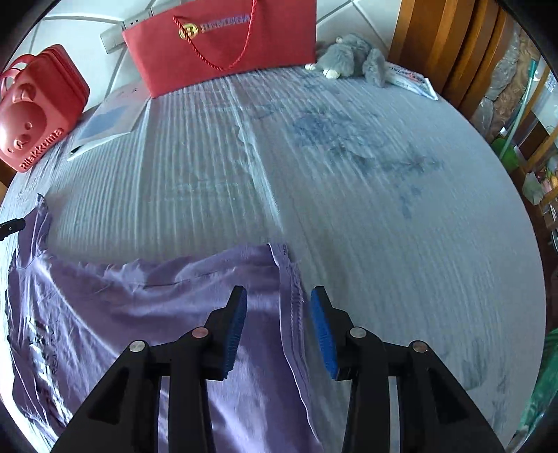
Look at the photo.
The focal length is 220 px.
more distant: the point at column 162, row 209 or the point at column 329, row 407 - The point at column 162, row 209.
the point at column 211, row 164 behind the point at column 230, row 276 (depth) - 0.048 meters.
the point at column 420, row 102 camera depth - 0.243 meters.
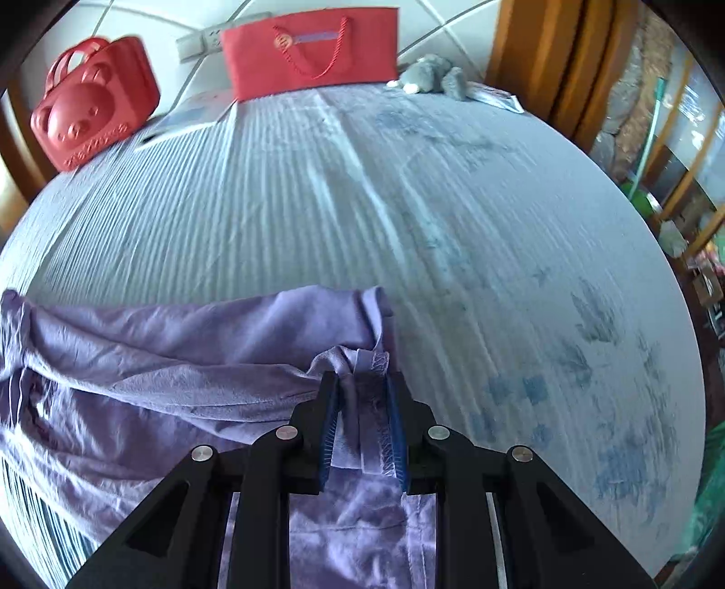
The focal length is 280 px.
more distant: the point at column 493, row 487 or the point at column 162, row 168 - The point at column 162, row 168.
the point at column 410, row 103 behind the point at column 371, row 181 (depth) - 0.102 meters.
the point at column 506, row 422 camera depth - 0.124 meters.
